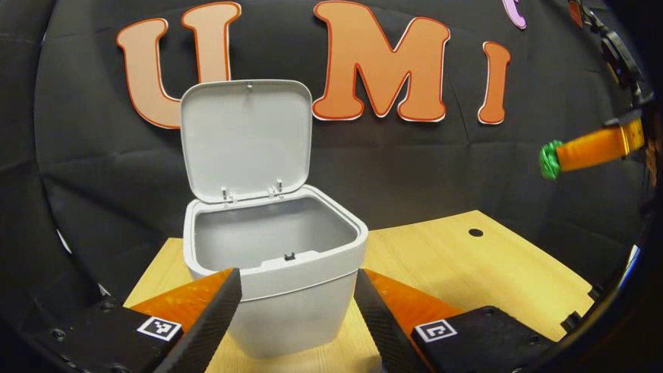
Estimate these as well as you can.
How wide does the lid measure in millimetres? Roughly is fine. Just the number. 210
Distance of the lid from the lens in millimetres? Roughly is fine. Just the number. 357
